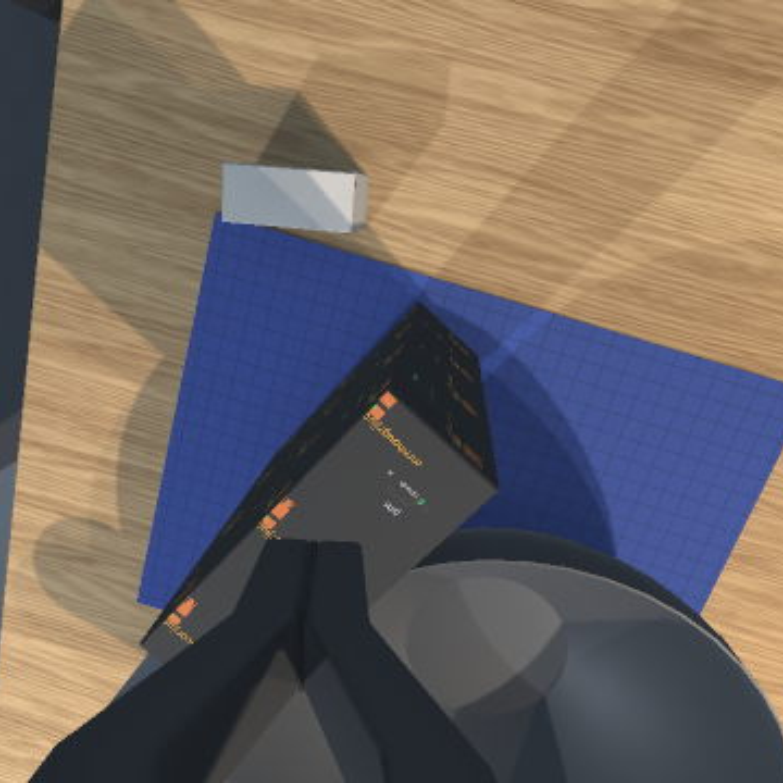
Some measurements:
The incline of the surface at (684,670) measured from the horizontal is 53 deg.
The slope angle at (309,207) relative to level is 0 deg.
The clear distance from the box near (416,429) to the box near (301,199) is 0.048m.
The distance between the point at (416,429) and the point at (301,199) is 0.161m.
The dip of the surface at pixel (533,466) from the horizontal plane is 0 deg.
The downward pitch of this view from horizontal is 74 deg.
